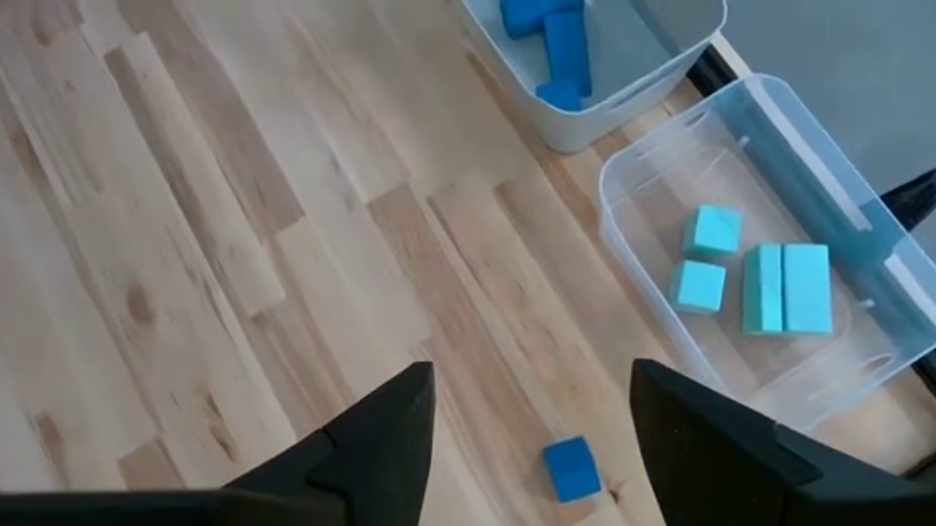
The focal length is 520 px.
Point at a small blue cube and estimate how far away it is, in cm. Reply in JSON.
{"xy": [714, 226], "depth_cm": 36.4}
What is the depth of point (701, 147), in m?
0.41
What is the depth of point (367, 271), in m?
0.41
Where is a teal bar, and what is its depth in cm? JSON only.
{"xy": [807, 257], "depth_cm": 35.7}
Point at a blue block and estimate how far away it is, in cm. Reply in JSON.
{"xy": [567, 454], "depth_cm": 37.1}
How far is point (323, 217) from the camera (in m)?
0.42
